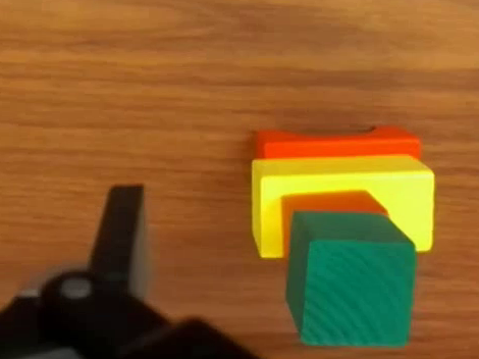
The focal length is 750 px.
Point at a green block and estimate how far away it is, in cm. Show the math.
Location: (350, 290)
Edges: (351, 212), (351, 345)
Size in pixels = 345 - 212 = 133 px
Physical size: about 4.0 cm
Depth = focal length * physical size / size in pixels = 750 * 4.0 / 133 = 22.6 cm
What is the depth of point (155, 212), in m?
0.334
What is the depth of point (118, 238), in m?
0.131
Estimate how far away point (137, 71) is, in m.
0.323
